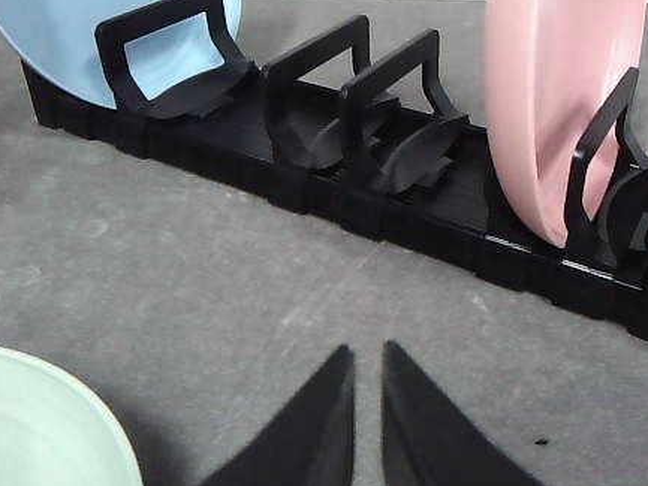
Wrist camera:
[request] For pixel [419, 18] and pixel [90, 201], how much farther from the camera is the first in centimetres? Use a full sentence.
[reply] Measured from the camera, pixel [419, 18] sits behind pixel [90, 201] by 24.4 centimeters.
[request] Depth-wise, which is further back, pixel [231, 365] or the black dish rack at pixel [397, 171]? Use a full sentence.
[reply] Out of pixel [231, 365] and the black dish rack at pixel [397, 171], the one further from the camera is the black dish rack at pixel [397, 171].
[request] What's the distance to pixel [606, 41] from the camera position in centimetres? Use a full sentence.
[reply] The camera sees pixel [606, 41] at a depth of 37.5 centimeters.
[request] Give me the range from the camera to pixel [54, 244]. (in centimetres) Use a full sentence.
[reply] The z-distance from the camera to pixel [54, 244] is 35.4 centimeters.
